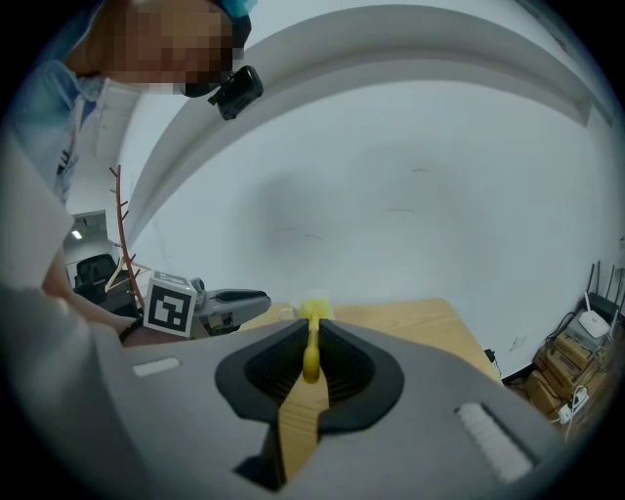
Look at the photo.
From the surface at (372, 266) to the surface at (238, 322) it is 13 in.
Along the camera's viewing axis, the surface at (246, 134) is 15 in out.
The distance between the lens and the surface at (366, 249) is 14 in.
